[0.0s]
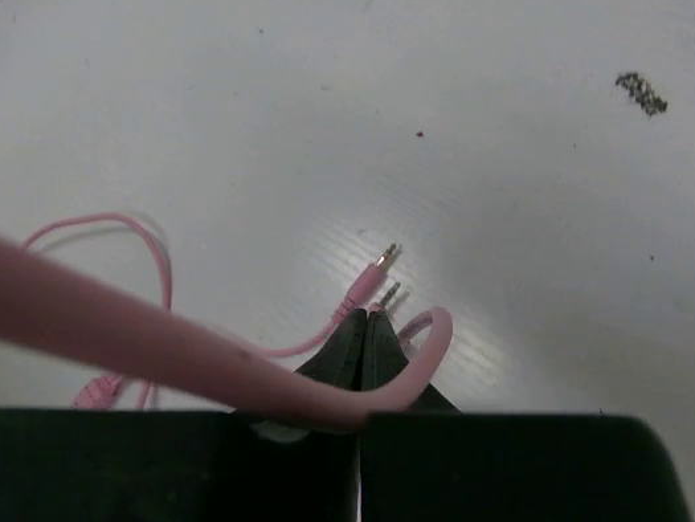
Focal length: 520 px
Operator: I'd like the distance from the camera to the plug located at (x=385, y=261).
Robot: roughly 26.0 centimeters
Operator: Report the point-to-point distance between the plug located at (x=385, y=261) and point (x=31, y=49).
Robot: roughly 38.7 centimeters
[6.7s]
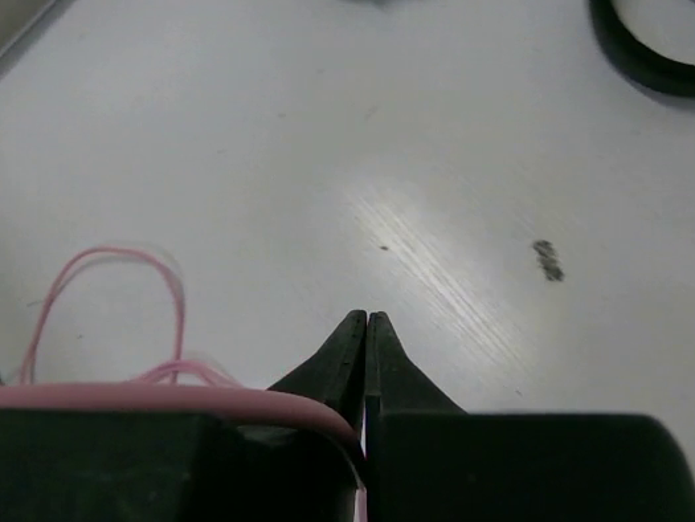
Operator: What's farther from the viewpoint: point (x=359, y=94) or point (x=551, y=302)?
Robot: point (x=359, y=94)
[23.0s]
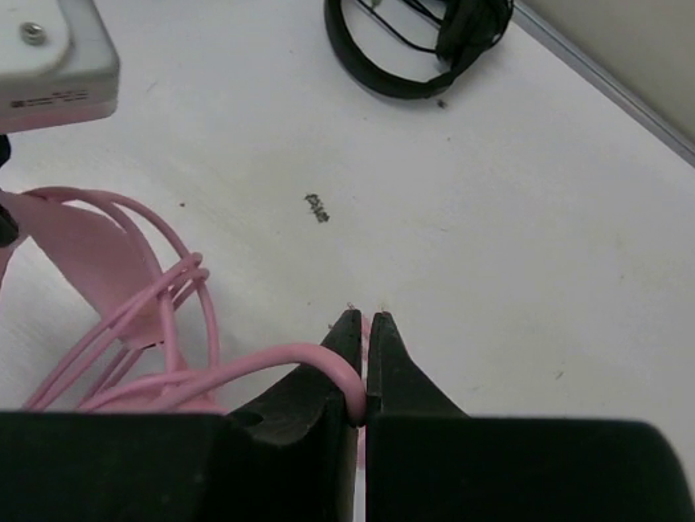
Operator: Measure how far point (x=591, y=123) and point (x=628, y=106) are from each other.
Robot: roughly 6.6 centimeters
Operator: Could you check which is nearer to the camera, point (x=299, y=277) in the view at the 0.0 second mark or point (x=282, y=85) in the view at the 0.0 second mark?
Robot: point (x=299, y=277) in the view at the 0.0 second mark
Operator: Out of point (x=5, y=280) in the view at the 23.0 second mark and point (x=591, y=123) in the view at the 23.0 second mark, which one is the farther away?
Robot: point (x=591, y=123) in the view at the 23.0 second mark
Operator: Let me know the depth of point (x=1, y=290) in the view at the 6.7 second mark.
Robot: roughly 49.3 centimeters
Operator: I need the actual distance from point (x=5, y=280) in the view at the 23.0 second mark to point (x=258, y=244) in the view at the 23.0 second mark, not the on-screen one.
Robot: roughly 18.3 centimeters
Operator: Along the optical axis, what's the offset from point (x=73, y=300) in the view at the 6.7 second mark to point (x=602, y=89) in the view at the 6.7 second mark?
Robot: roughly -12.4 centimeters
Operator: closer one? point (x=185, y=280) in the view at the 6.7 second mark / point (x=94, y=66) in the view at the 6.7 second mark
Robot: point (x=185, y=280) in the view at the 6.7 second mark
